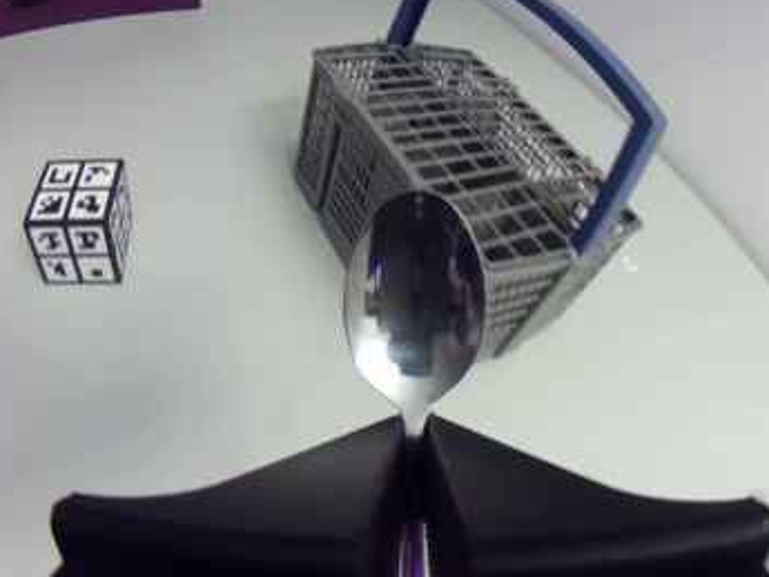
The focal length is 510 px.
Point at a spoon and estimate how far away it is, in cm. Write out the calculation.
Location: (413, 292)
Edge pixels: (346, 319), (484, 319)
Size in pixels = 484 - 346 = 138 px
Physical size: about 2.8 cm
Depth = focal length * physical size / size in pixels = 510 * 2.8 / 138 = 10.3 cm
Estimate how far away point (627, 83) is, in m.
0.22
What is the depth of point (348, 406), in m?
0.31
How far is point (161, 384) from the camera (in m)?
0.27
